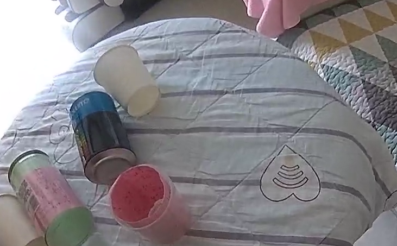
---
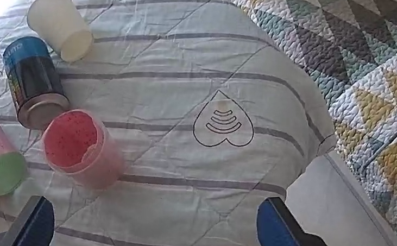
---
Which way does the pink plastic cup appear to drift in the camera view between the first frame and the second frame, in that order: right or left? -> left
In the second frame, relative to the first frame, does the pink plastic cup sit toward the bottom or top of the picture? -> top
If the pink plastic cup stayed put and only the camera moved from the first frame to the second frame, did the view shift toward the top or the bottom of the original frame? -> the bottom
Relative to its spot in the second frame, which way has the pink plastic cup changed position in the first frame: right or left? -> right
